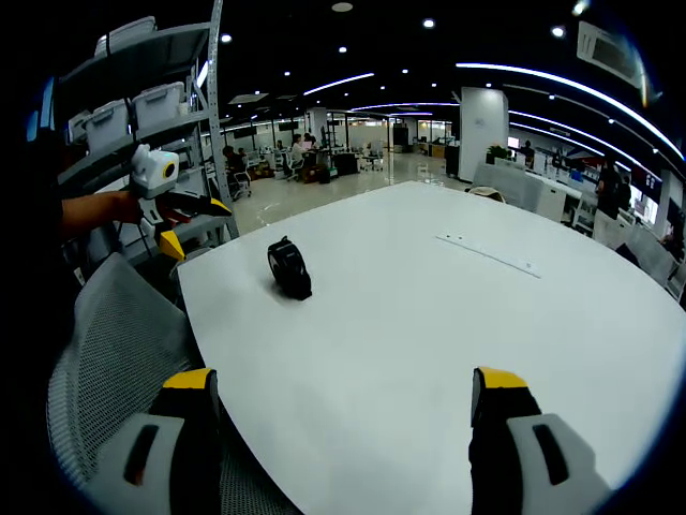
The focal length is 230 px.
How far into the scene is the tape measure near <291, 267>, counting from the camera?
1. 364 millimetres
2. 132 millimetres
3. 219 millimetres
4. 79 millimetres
1

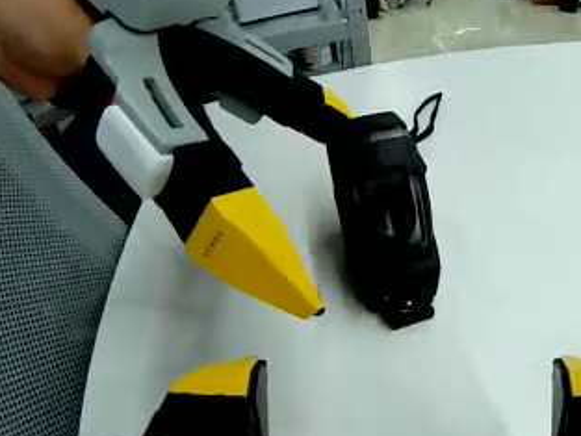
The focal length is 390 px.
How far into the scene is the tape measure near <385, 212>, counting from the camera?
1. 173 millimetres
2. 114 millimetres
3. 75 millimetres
1

